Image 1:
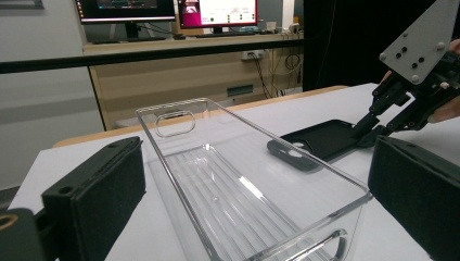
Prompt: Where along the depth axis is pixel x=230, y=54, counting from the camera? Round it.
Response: approximately 1.6 m

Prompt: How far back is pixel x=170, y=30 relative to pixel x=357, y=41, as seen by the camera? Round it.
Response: approximately 0.5 m

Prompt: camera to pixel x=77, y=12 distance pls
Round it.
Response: approximately 1.4 m

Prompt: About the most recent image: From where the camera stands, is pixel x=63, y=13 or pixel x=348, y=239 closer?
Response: pixel x=348, y=239

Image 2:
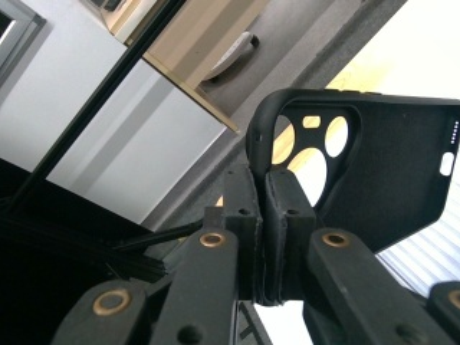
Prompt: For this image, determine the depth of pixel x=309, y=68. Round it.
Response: approximately 1.5 m

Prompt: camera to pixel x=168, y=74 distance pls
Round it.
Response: approximately 1.3 m

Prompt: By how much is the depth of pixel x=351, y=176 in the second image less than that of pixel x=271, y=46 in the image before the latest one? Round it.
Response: 1.2 m

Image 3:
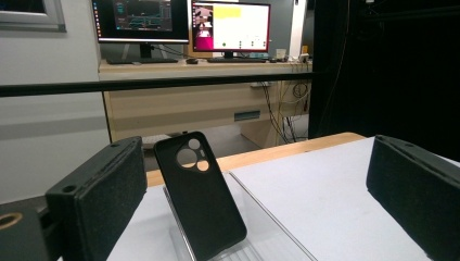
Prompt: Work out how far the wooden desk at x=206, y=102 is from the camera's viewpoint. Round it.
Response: approximately 1.6 m

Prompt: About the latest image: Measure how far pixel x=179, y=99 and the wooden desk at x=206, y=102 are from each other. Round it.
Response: approximately 0.2 m

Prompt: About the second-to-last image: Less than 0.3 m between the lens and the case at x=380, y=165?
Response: yes

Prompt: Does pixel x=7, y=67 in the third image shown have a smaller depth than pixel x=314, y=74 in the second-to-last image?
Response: yes

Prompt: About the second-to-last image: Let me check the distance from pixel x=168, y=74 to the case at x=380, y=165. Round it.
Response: approximately 1.3 m

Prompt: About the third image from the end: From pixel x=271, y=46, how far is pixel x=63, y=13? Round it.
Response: approximately 1.0 m

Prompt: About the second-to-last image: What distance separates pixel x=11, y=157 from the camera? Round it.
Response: approximately 1.2 m

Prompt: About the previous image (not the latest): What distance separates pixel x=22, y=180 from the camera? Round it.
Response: approximately 1.1 m

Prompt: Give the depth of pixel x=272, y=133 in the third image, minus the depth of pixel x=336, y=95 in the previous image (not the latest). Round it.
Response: 1.8 m

